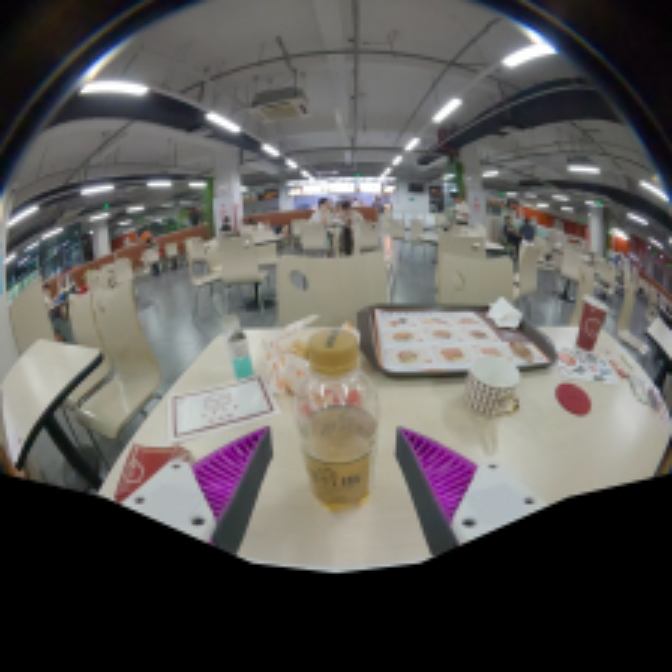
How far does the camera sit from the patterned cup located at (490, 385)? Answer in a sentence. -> The range from the camera to the patterned cup located at (490, 385) is 29.1 centimetres.
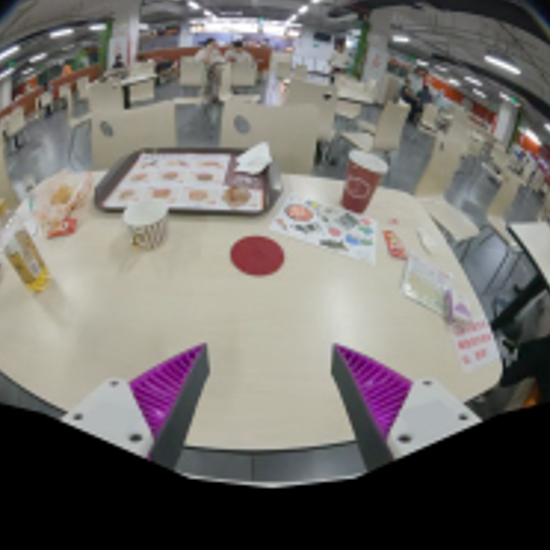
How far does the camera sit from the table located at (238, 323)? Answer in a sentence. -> The range from the camera to the table located at (238, 323) is 34.2 centimetres.
